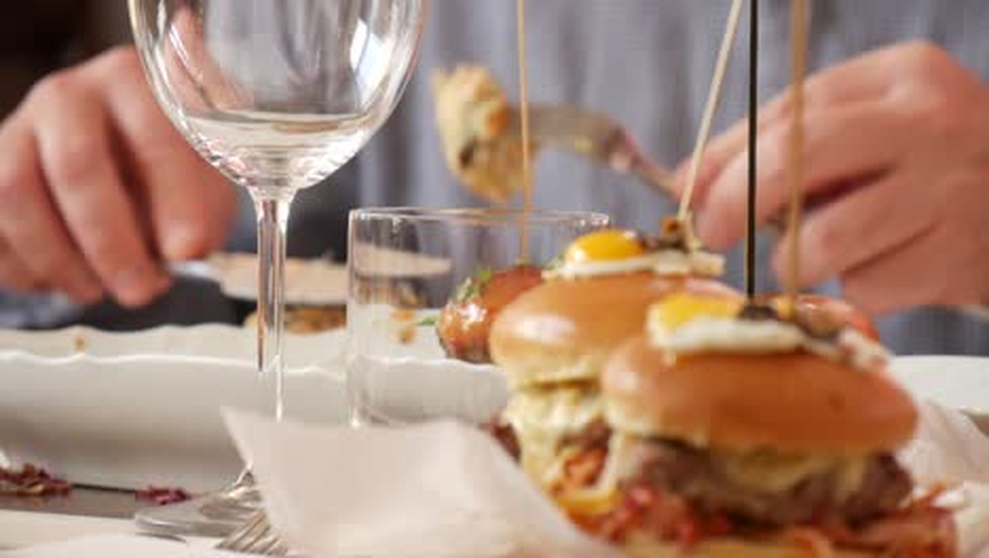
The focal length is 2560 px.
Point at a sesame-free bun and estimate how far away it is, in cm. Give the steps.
Location: (757, 402)
Opposite edges: (603, 385), (916, 417)
Apparent span = sqrt((916 - 603)**2 + (417 - 385)**2) = 315 px
Physical span ~ 7.4 cm
Depth = focal length * physical span / apparent span = 2560 * 7.4 / 315 = 60.1 cm
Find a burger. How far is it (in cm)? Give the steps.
Location: (584, 343)
Opposite edges: (520, 461), (670, 220)
Apparent span = sqrt((670 - 520)**2 + (461 - 220)**2) = 284 px
Physical span ~ 7.4 cm
Depth = focal length * physical span / apparent span = 2560 * 7.4 / 284 = 66.7 cm
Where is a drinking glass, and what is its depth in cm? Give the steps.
Location: (419, 294)
Opposite edges: (353, 423), (497, 210)
Apparent span = sqrt((497 - 353)**2 + (423 - 210)**2) = 257 px
Physical span ~ 7.6 cm
Depth = focal length * physical span / apparent span = 2560 * 7.6 / 257 = 75.7 cm
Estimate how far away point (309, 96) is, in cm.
77.9
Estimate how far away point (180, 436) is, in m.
0.869
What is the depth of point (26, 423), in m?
0.880
